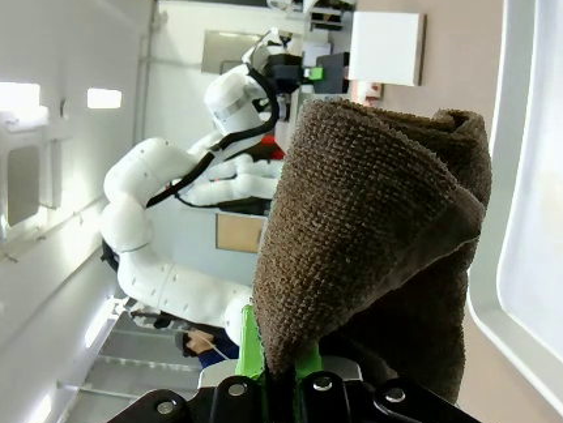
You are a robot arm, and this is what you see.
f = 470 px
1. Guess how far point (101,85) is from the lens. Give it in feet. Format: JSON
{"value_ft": 14.6}
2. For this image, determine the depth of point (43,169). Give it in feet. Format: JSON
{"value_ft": 11.0}
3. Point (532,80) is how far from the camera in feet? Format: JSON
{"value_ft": 1.2}
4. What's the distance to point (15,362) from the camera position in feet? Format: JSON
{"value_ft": 9.6}
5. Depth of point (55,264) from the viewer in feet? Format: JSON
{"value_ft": 12.2}
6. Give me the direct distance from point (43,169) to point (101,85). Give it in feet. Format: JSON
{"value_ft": 4.8}
